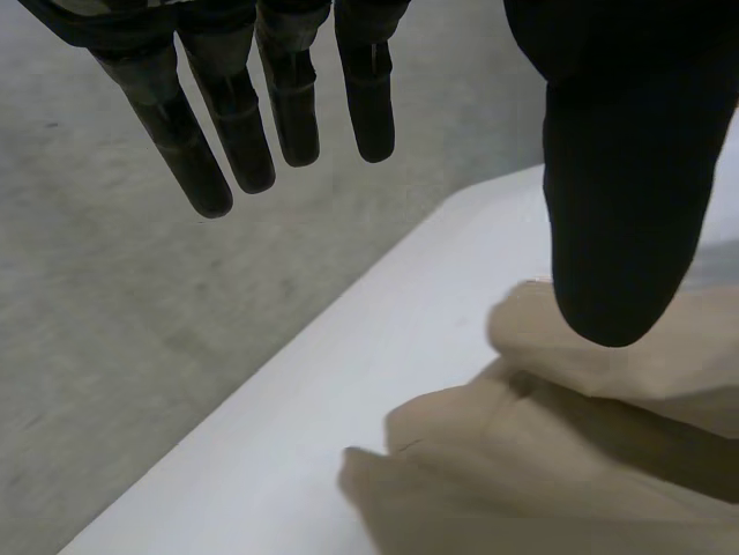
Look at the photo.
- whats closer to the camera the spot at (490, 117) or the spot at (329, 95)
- The spot at (329, 95) is closer.
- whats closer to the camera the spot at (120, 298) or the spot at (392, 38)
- The spot at (120, 298) is closer.
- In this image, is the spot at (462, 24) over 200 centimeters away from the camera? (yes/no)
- No.
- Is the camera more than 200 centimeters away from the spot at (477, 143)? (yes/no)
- No.
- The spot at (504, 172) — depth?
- Looks like 108 centimeters.
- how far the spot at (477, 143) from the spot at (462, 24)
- ~27 centimeters
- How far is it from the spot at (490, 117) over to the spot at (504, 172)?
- My estimate is 13 centimeters.
